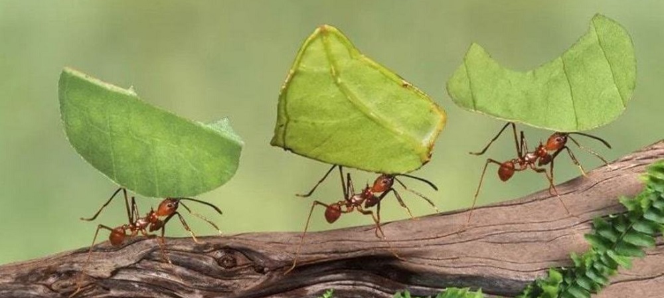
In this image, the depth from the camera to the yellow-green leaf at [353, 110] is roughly 4 in.
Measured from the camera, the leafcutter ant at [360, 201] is 4 in away.
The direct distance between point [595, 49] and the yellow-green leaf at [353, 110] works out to 1 in.
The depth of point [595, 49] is 4 in.
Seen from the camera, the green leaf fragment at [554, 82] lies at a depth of 4 in.
